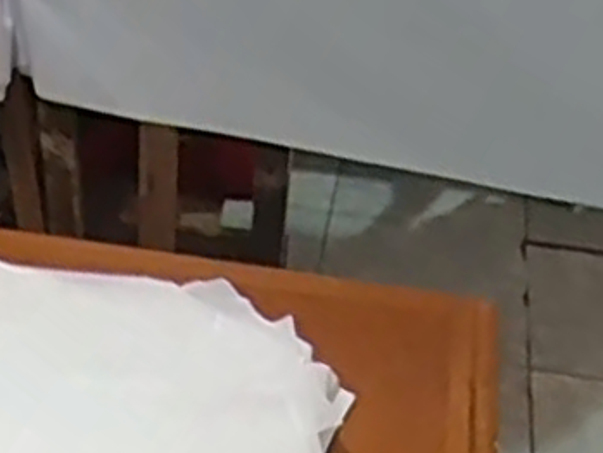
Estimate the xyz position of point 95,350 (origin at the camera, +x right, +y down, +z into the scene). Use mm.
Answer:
(-148, 89, 803)

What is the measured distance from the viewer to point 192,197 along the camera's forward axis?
6.303ft

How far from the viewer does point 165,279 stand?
0.908 m

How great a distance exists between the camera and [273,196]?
183.1cm

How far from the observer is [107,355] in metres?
0.803

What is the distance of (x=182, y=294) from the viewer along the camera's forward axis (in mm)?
885

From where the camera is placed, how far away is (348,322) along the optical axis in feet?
2.924

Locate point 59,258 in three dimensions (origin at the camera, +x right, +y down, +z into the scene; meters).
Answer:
(-0.202, 0.027, 0.936)

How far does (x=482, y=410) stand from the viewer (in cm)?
85.5

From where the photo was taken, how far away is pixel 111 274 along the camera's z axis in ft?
2.977

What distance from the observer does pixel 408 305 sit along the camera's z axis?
0.928 metres
